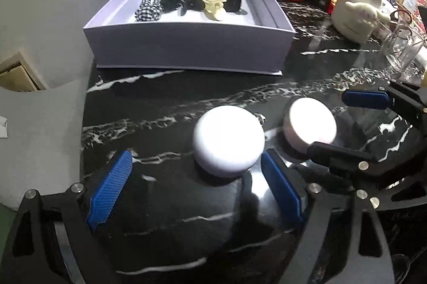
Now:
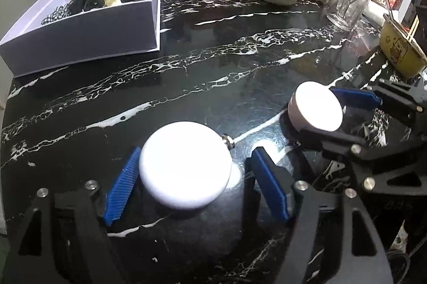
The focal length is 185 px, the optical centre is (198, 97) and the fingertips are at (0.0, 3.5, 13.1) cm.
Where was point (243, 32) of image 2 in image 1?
[333, 67]
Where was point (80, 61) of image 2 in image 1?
[196, 68]
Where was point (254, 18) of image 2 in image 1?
[339, 54]
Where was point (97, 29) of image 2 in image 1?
[223, 42]
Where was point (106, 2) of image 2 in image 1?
[207, 7]
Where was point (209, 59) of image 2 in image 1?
[321, 91]
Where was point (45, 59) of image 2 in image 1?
[148, 56]
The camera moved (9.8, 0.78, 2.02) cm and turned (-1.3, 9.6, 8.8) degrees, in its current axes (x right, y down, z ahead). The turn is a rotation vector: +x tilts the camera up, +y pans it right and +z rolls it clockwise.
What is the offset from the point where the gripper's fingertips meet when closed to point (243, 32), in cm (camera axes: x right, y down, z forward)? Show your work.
Match in image 1: (333, 67)
Lens distortion: too large to triangulate
Depth ≈ 22.0 cm
Right of the camera ≈ 5.8 cm
Down from the camera ≈ -8.4 cm
Offset = (right, down, depth) − fingertips = (5.8, -8.4, 22.0) − (0.0, 3.5, 13.1) = (5.8, -11.9, 8.9) cm
Between the fingers? no
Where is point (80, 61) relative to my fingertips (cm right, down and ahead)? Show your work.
Match in image 1: (196, 68)
Lens distortion: too large to triangulate
Depth ≈ 17.9 cm
Right of the camera ≈ -13.6 cm
Down from the camera ≈ -4.2 cm
Offset = (right, down, depth) − fingertips = (-13.6, -4.2, 17.9) − (0.0, 3.5, 13.1) = (-13.6, -7.7, 4.8) cm
Between the fingers? no
